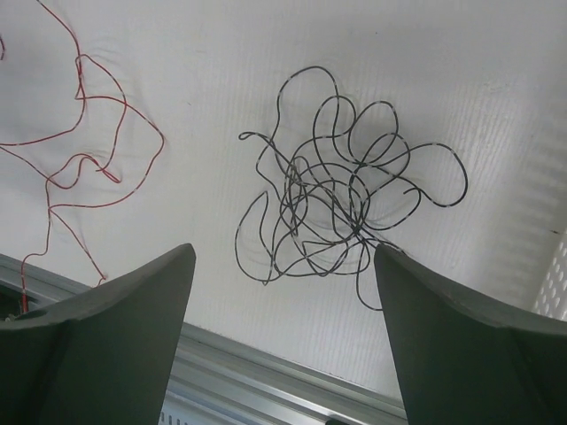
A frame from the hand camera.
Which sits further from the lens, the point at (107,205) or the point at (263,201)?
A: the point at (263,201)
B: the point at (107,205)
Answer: B
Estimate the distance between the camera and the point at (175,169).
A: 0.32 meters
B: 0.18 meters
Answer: A
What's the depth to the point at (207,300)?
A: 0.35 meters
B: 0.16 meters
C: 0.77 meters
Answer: A
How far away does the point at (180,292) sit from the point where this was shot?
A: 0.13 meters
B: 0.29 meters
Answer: A
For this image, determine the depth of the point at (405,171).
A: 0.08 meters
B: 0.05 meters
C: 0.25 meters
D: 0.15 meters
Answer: C
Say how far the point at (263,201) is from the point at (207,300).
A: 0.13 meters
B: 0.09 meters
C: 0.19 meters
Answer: A
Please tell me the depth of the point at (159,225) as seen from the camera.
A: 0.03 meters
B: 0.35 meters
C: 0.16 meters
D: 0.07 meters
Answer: B
